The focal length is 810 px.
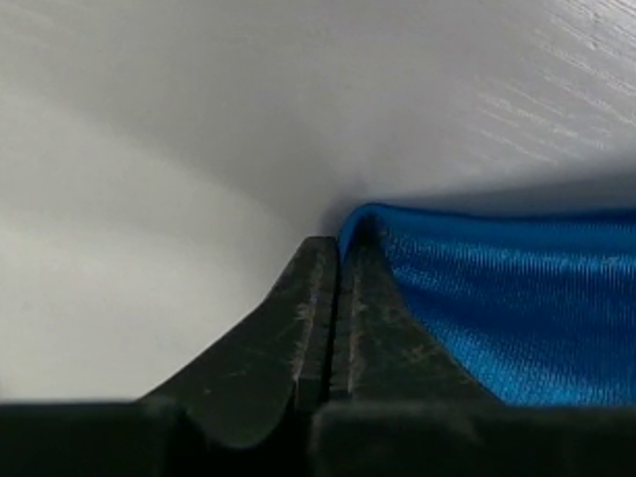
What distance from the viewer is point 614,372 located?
0.498ft

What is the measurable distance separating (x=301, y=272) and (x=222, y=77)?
0.033 metres

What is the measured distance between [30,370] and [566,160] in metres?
0.141

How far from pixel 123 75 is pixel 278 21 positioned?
28 millimetres

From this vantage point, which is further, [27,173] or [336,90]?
[27,173]

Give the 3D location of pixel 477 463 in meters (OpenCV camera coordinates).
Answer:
(0.006, 0.009, 0.033)

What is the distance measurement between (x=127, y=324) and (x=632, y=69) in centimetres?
12.1

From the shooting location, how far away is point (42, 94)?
0.440 ft

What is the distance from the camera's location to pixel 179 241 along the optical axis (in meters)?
0.160

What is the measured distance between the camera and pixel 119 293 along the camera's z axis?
176 millimetres

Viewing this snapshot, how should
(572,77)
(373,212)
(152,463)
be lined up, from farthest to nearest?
(373,212) → (572,77) → (152,463)

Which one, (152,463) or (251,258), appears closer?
(152,463)

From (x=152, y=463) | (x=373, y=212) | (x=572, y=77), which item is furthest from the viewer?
(x=373, y=212)

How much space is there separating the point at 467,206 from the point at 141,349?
0.292 ft

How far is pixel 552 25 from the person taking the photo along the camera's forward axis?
111mm

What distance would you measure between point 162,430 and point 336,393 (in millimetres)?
46

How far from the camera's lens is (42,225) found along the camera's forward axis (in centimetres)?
16.1

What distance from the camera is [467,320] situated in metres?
0.150

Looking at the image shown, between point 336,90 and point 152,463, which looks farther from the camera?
point 336,90

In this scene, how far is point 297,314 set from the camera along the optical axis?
4.24 inches

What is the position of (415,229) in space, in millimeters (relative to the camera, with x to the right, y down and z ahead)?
(17, -2, 143)

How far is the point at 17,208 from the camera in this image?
0.158 metres

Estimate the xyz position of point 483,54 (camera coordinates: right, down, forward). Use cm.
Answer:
(2.4, -2.7, 11.6)
